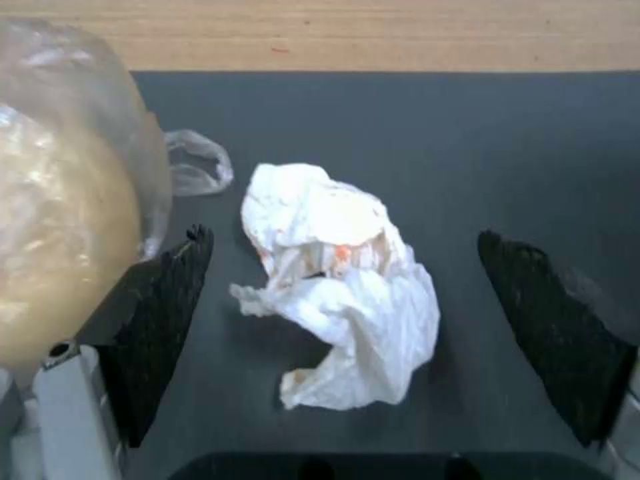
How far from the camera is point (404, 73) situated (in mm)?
204

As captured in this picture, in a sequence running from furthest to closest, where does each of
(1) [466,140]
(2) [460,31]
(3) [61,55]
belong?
(2) [460,31]
(1) [466,140]
(3) [61,55]

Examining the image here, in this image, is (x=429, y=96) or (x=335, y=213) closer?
(x=335, y=213)

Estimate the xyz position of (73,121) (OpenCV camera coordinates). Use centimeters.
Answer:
(-7.7, -2.8, 10.0)

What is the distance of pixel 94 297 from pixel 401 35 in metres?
0.21

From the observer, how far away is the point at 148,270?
92 millimetres

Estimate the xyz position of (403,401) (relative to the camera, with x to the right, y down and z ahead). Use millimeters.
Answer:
(30, 43, 116)

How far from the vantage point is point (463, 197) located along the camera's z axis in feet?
0.52

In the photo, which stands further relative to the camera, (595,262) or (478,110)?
(478,110)

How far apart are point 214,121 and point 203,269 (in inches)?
3.31

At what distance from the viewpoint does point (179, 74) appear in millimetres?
193

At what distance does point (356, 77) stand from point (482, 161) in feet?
0.27

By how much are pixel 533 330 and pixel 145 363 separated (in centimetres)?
10.5

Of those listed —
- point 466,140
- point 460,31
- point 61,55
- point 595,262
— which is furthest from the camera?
point 460,31

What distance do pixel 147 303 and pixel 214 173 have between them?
0.09 meters

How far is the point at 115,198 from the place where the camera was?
0.11 metres

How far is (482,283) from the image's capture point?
13.9cm

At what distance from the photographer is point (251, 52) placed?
0.21m

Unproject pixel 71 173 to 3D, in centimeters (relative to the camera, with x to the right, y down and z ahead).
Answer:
(-7.7, -1.6, 10.0)

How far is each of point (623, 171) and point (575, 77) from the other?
0.211ft

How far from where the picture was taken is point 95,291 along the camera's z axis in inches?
4.32

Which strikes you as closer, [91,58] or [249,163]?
[91,58]

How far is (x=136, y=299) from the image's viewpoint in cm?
8.2
